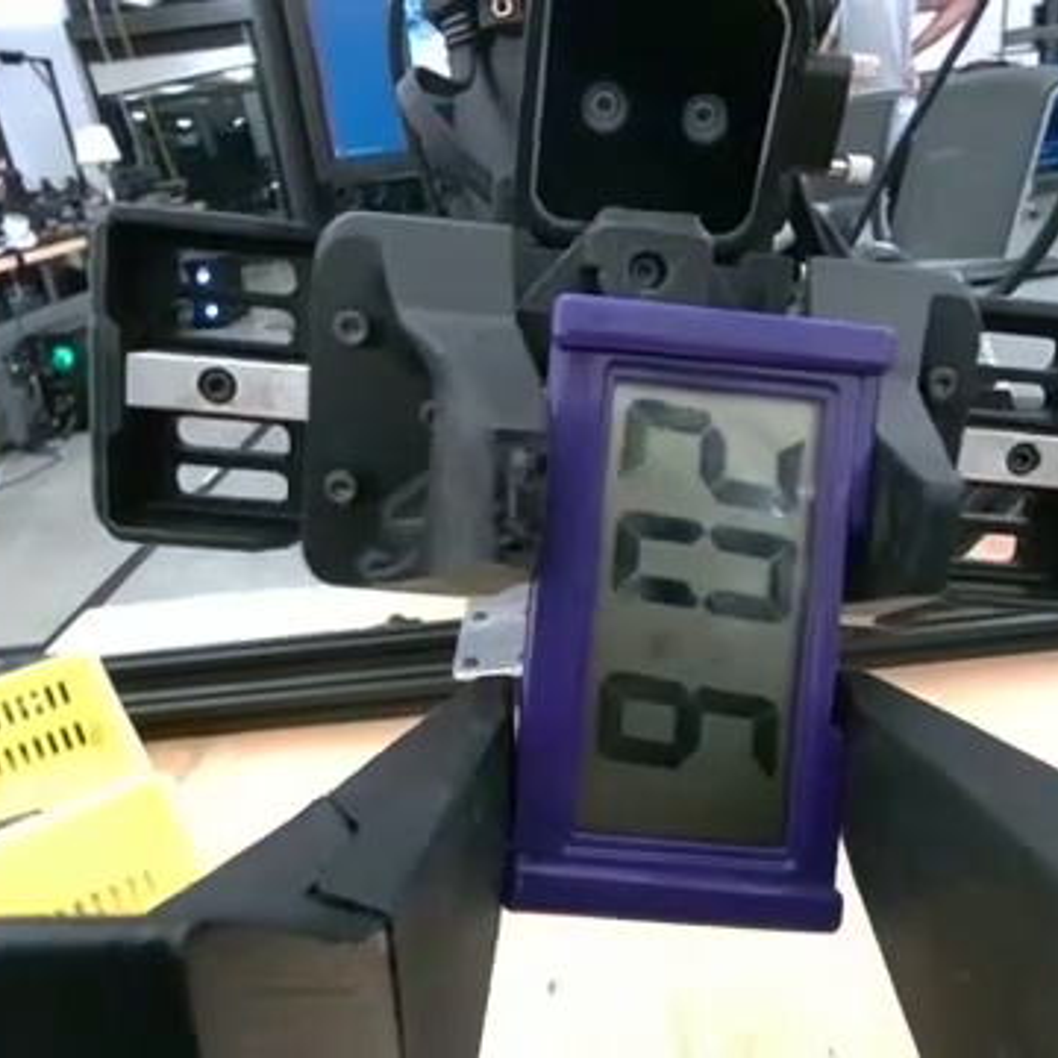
I'm wondering how far the grey display at (x=703, y=568) is from the yellow bin at (x=19, y=745).
A. 52.2 cm
B. 33.6 cm
=> A
In the real world, how wide is the small clock?
A. 3.2 cm
B. 2.1 cm
=> A
Depth of the grey display from the viewer?
A. 21.6 cm
B. 10.1 cm
=> B
What does the small clock measure lengthwise?
A. 6.2 cm
B. 12.8 cm
=> A
Estimate the actual length of the grey display.
A. 2.5 cm
B. 4.7 cm
=> B
Which is at a greater distance from the camera, the yellow bin at (x=19, y=745) or the small clock?
A. the small clock
B. the yellow bin
=> B
Is the width of the grey display above 1 cm?
A. No
B. Yes
=> B
